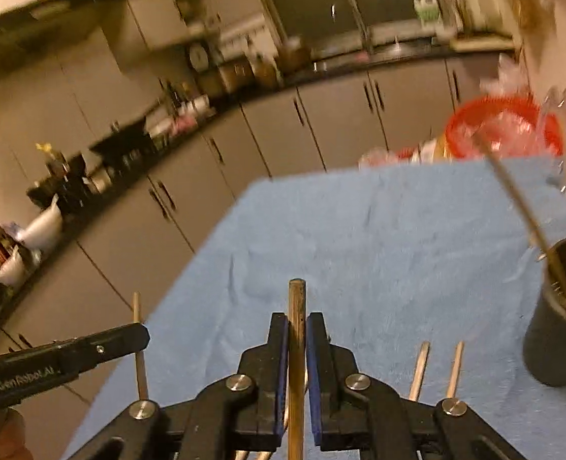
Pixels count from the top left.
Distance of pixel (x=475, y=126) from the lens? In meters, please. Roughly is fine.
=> 0.70 m
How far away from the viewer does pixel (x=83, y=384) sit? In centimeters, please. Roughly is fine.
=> 79 cm
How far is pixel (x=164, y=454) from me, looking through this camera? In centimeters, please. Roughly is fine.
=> 6 cm
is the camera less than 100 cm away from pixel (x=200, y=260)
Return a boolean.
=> true
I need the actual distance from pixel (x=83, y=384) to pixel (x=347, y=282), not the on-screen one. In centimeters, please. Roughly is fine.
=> 98 cm
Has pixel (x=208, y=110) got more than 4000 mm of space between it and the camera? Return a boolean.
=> false
